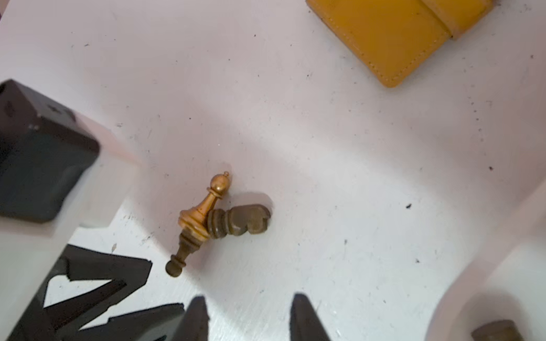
(1) Checking: how far is the spot at column 112, row 183 from my camera right now?
Solution: 4.9 inches.
(2) Estimate the camera's range to the spot at column 328, row 264.
Solution: 8.4 inches.
(3) How far is the spot at column 377, row 36 from where the picture was taken?
Solution: 7.8 inches.
(4) Please compute the straight-line distance between the spot at column 393, row 328 and the spot at column 377, row 36.
Solution: 5.7 inches.
(5) depth from camera for the spot at column 393, row 328
Solution: 7.7 inches.
(6) Report the point-to-point distance between the spot at column 328, row 264 and the spot at column 438, row 119.
Solution: 3.8 inches.
(7) What's the depth of the spot at column 438, row 119 in this frame?
Solution: 7.7 inches.
(8) What's the range from the camera to the spot at column 116, row 265?
Solution: 8.1 inches.
